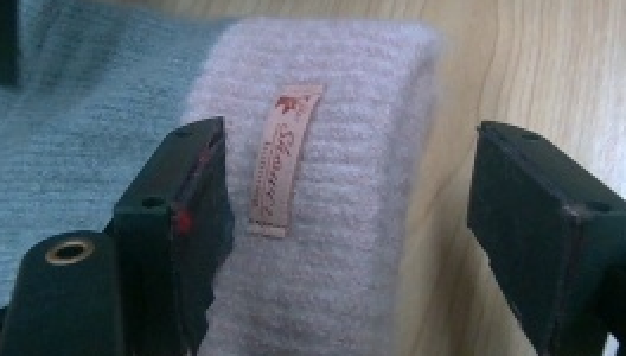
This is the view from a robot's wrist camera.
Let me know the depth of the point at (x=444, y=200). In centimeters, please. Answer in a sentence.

The point at (x=444, y=200) lies at roughly 12.6 cm from the camera.

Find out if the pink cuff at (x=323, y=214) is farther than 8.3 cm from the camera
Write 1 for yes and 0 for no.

1

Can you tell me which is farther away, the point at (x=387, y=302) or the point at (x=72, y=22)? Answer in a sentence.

Of the two, the point at (x=387, y=302) and the point at (x=72, y=22), the farther is the point at (x=72, y=22).

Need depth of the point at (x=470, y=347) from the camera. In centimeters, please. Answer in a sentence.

The z-distance from the camera to the point at (x=470, y=347) is 11.2 cm.

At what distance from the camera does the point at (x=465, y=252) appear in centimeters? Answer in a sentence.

The point at (x=465, y=252) appears at a camera distance of 12.0 cm.

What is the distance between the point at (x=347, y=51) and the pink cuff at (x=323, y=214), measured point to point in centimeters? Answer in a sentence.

distance from the point at (x=347, y=51) to the pink cuff at (x=323, y=214) is roughly 4.0 cm

